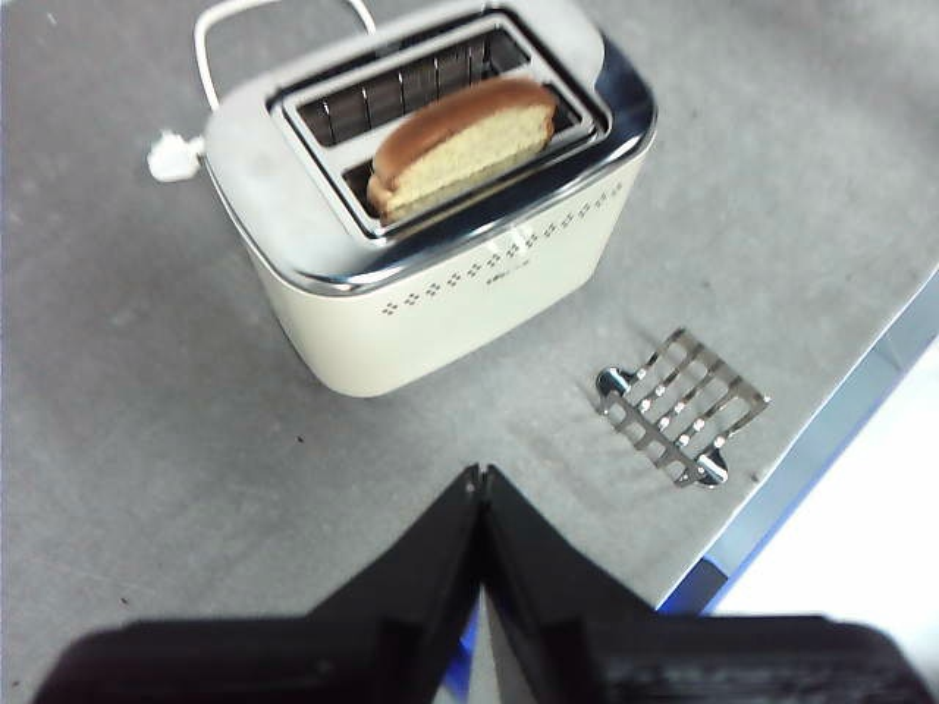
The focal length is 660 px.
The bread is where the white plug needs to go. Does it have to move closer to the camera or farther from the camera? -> Closer.
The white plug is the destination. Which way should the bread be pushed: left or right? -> Left.
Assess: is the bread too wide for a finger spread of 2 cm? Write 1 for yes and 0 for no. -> 1
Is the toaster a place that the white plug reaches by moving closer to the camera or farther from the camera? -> Closer.
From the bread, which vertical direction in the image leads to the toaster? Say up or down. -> Down.
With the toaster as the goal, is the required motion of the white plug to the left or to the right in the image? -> Right.
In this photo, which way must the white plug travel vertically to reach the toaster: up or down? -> Down.
